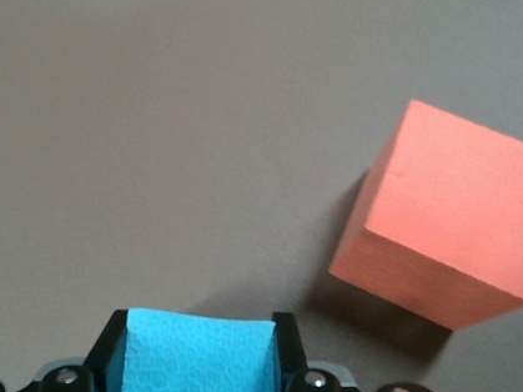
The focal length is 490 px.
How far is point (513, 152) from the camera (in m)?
0.18
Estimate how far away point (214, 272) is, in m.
0.22
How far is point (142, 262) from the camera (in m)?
0.22
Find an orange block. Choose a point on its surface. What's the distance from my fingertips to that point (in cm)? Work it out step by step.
Where the fingertips would meet: pixel (203, 354), depth ≈ 16.4 cm
Orange block: pixel (444, 237), depth ≈ 16.7 cm
Forward = object depth - fingertip depth = 16.7 - 16.4 = 0.3 cm
Right of the fingertips ≈ 8.3 cm
Down from the fingertips ≈ -3.9 cm
Straight-line distance = √(forward² + right² + down²) = √(0.3² + 8.3² + (-3.9)²) = 9.2 cm
